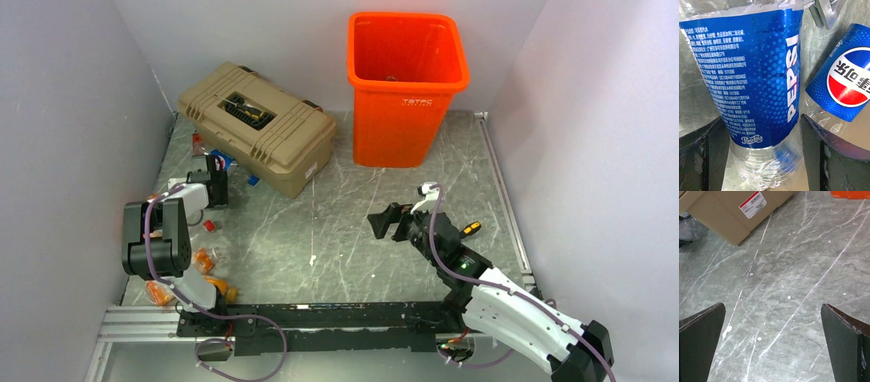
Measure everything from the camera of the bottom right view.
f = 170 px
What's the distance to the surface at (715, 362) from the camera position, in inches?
Around 13.9 in.
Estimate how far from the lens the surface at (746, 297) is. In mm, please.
Around 372 mm.
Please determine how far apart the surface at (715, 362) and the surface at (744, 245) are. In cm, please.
Around 27.2 cm.
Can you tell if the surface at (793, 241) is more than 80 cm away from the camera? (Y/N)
N.
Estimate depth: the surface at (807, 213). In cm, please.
Around 37.4 cm.
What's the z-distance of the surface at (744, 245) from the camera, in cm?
Around 43.2 cm.
